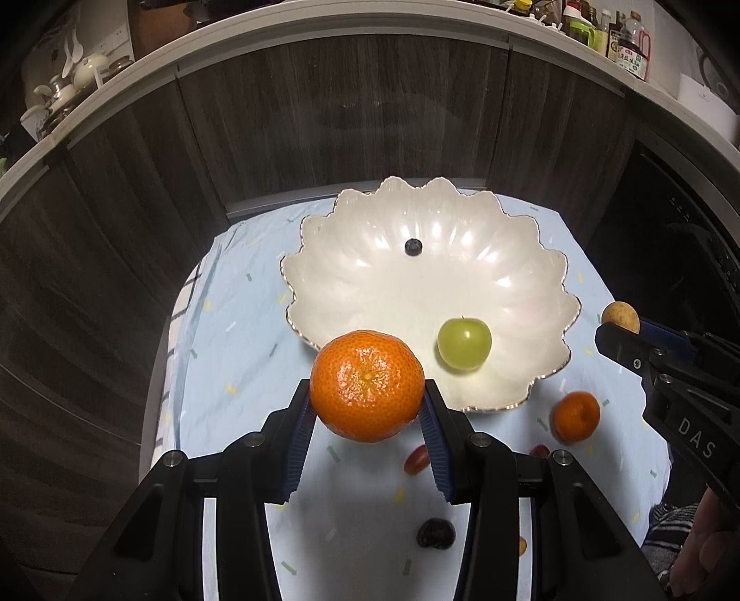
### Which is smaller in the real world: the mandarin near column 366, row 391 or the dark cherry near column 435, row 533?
dark cherry

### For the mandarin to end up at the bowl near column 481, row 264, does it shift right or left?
right

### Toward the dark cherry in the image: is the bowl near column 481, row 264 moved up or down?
down

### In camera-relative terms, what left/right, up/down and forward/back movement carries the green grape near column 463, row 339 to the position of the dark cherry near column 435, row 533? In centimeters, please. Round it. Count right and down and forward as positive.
-3, +14, -7

